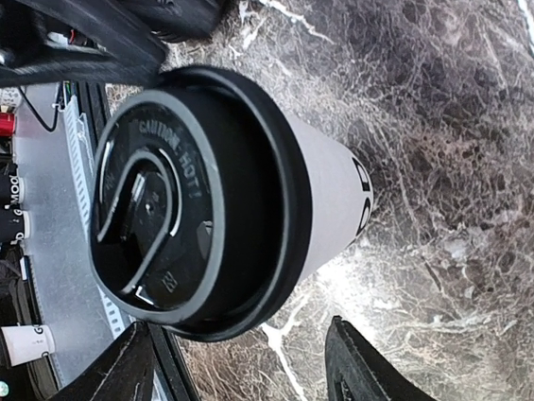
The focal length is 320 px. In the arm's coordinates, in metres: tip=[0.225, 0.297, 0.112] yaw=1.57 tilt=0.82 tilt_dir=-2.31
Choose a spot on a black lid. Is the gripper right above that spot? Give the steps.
Black lid: at (202, 207)
Spot straight below the gripper: (351, 274)
Gap right in the image ≈ 0.006 m (measured parallel to the ground, though from here the point appears left of the landing spot)
Gap up in the image ≈ 0.043 m
Image right, in the arm's axes = (cos(yaw), sin(yaw)) = (cos(1.57), sin(1.57)) = (0.001, 1.000)
Image up, in the arm's axes = (-sin(yaw), cos(yaw)) = (-1.000, 0.001)
Move = gap right · image right + gap up · image up = 0.006 · (0.001, 1.000) + 0.043 · (-1.000, 0.001) = (-0.043, 0.006) m
New position = tip + move = (0.225, 0.297) + (-0.043, 0.006) = (0.182, 0.303) m
Distance to move = √((-0.043)² + 0.006²) = 0.043 m
Lined up (within 0.02 m)? 0.043 ≥ 0.02, so no
